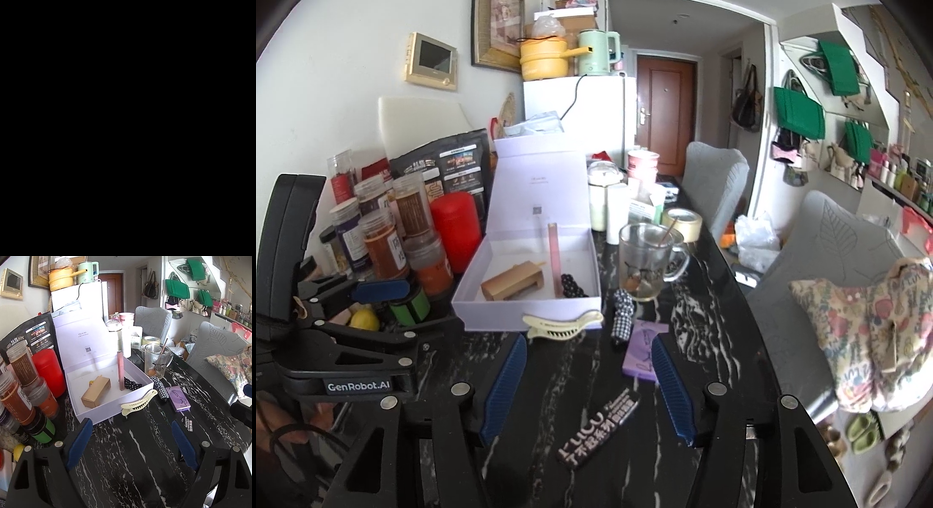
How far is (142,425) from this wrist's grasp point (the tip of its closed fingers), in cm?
17.5

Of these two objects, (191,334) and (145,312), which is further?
(191,334)

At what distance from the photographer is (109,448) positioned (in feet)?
0.791

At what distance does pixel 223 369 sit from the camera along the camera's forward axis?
39.5cm

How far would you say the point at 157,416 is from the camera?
0.992 ft

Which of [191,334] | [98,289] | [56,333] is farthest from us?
[191,334]

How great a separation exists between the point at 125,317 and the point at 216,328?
1.748ft

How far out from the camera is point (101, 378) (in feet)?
1.205

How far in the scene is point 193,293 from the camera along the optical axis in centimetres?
160.6

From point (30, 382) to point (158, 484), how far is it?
0.372 meters

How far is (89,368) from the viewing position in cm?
44.1

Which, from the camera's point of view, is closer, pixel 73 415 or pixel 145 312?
pixel 73 415

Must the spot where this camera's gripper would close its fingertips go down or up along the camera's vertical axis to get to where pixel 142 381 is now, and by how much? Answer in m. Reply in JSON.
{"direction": "up", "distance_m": 0.043}

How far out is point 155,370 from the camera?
1.254 feet

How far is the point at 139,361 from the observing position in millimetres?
521

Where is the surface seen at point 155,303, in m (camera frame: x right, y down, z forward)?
(0.536, -1.518, 1.882)

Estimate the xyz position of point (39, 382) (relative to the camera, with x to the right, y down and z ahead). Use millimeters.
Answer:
(-227, -3, 255)

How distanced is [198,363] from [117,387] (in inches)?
20.07

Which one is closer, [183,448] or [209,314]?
[183,448]

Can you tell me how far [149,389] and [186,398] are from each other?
13.3 centimetres

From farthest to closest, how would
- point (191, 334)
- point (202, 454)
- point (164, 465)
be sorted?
point (191, 334) → point (164, 465) → point (202, 454)

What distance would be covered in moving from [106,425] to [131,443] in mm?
81

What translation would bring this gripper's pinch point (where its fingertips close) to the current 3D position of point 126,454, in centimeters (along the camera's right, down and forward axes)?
(-0.5, 12.0, 9.9)

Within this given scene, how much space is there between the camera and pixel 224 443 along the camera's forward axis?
8.19 inches

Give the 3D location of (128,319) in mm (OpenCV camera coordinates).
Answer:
(10, -338, 579)

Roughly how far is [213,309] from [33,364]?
2.048 metres

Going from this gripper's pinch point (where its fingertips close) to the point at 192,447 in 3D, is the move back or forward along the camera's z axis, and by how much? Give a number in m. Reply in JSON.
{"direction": "back", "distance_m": 0.063}
